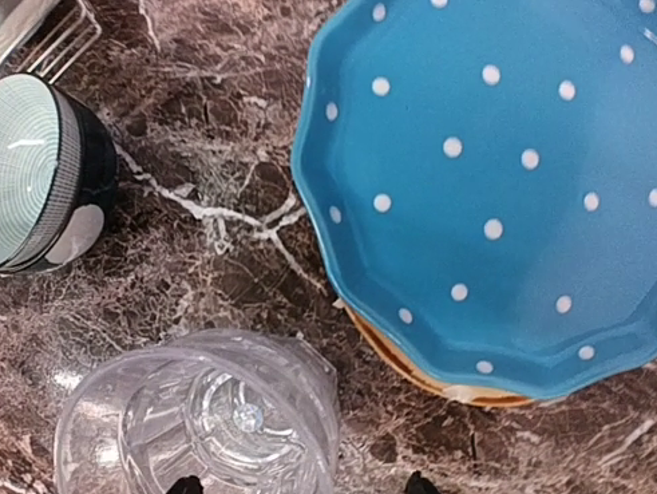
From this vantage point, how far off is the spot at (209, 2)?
about 27.8 centimeters
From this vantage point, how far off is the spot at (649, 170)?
about 16.5 centimeters
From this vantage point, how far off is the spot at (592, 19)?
about 16.2 centimeters
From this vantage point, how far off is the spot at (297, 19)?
about 26.7 centimeters
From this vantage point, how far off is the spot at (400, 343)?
about 17.6 centimeters
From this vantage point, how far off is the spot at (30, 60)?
about 29.7 centimeters
